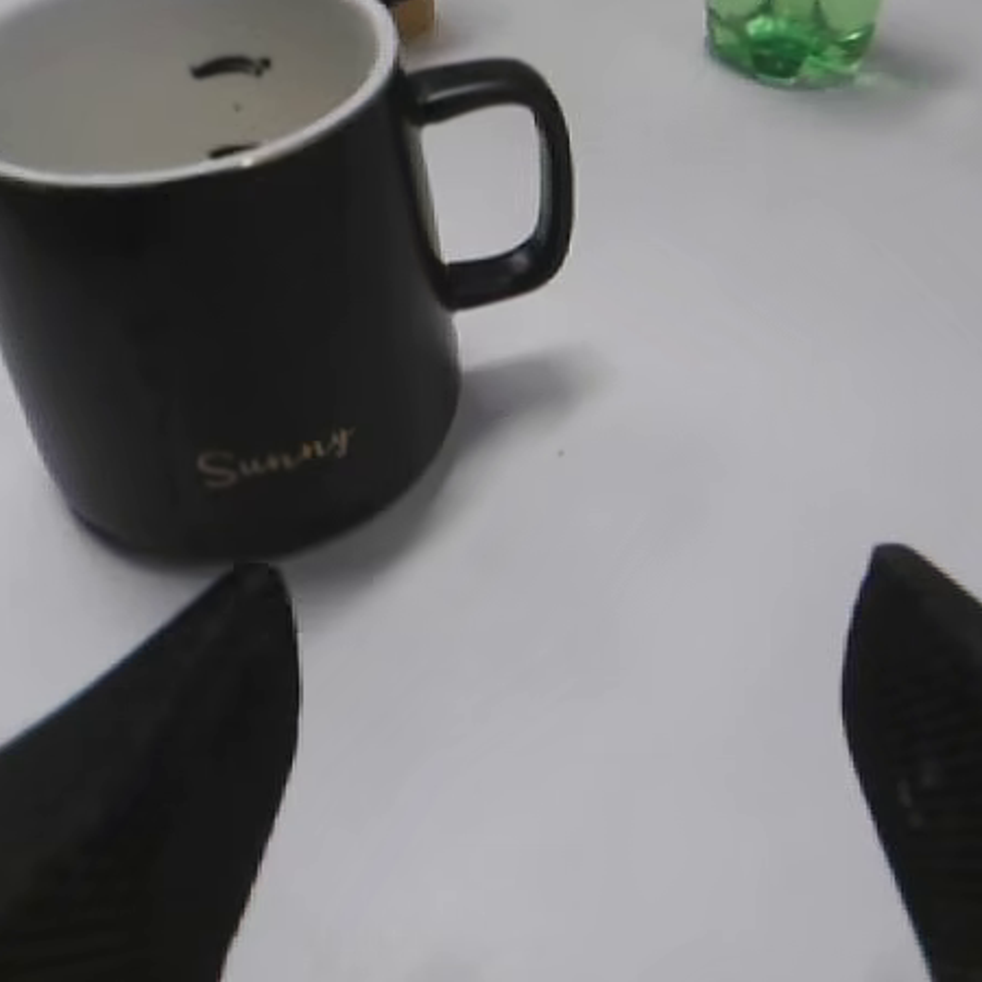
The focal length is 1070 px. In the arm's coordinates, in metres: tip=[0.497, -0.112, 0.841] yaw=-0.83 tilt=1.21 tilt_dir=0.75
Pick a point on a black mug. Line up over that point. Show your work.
Black mug: at (300, 317)
Going straight down, the gripper lands at: (580, 897)
Error right in the picture ≈ -0.050 m
Error up in the picture ≈ 0.085 m
Picture right, in the arm's axes = (cos(yaw), sin(yaw)) = (cos(-0.83), sin(-0.83)) = (0.675, -0.738)
Picture up, in the arm's axes = (-sin(yaw), cos(yaw)) = (0.738, 0.675)
Move = error right × picture right + error up × picture up = -0.050 × (0.675, -0.738) + 0.085 × (0.738, 0.675) = (0.029, 0.094) m
Target = tip + move = (0.497, -0.112) + (0.029, 0.094) = (0.526, -0.018) m
Length of the move = √(0.029² + 0.094²) = 0.098 m
Lined up already (within 0.02 m)? 0.098 ≥ 0.02, so no
